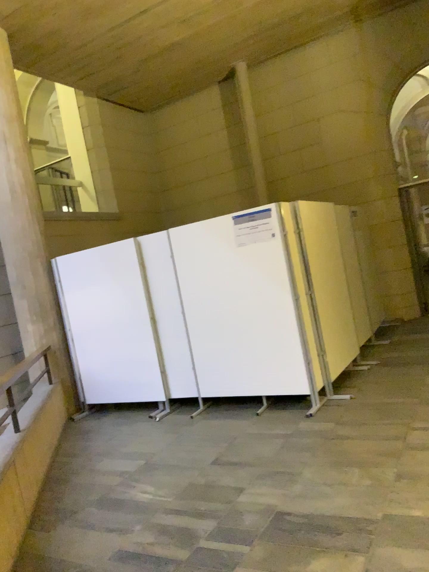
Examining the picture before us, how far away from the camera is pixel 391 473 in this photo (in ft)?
9.69

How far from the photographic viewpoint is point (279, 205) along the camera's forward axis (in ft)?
14.8

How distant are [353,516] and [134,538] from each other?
49.1 inches

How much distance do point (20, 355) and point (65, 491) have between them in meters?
1.27

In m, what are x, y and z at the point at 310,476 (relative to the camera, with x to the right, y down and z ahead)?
(0.63, 1.28, 3.11)

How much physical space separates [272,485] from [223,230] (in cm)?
240

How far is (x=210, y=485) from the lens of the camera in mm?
3244

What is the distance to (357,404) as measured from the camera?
14.0 ft

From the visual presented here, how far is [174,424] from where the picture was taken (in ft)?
15.3

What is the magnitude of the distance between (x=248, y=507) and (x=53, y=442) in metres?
2.35

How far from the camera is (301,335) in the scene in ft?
14.5

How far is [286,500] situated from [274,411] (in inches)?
65.1

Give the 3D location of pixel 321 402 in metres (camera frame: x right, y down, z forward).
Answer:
(1.01, 1.15, 4.47)

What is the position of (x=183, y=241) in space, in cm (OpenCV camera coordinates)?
(-31, -39, 486)

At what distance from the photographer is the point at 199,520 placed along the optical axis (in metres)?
2.82

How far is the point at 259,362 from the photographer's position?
462 cm

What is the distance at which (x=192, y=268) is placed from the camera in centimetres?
484

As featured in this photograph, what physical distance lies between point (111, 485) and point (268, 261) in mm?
2301
